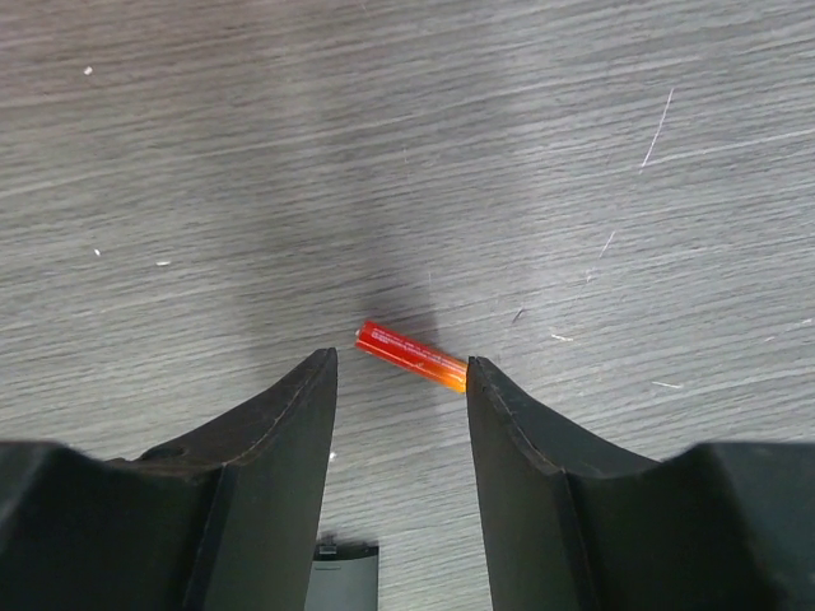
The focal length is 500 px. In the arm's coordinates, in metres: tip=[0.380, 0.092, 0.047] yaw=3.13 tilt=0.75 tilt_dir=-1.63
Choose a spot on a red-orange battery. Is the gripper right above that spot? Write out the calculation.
Red-orange battery: pixel (377, 340)
Going straight down, the gripper lands at: (398, 350)
Error right in the picture: about -0.007 m
Error up in the picture: about 0.004 m
Picture right, in the arm's axes = (cos(yaw), sin(yaw)) = (cos(3.13), sin(3.13)) = (-1.000, 0.012)
Picture up, in the arm's axes = (-sin(yaw), cos(yaw)) = (-0.012, -1.000)
Move = error right * picture right + error up * picture up = -0.007 * (-1.000, 0.012) + 0.004 * (-0.012, -1.000) = (0.007, -0.004) m
New position = tip + move = (0.380, 0.092) + (0.007, -0.004) = (0.387, 0.088) m
Distance to move = sqrt(0.007^2 + (-0.004)^2) = 0.008 m
Lined up (within 0.02 m)? 0.008 < 0.02, so yes
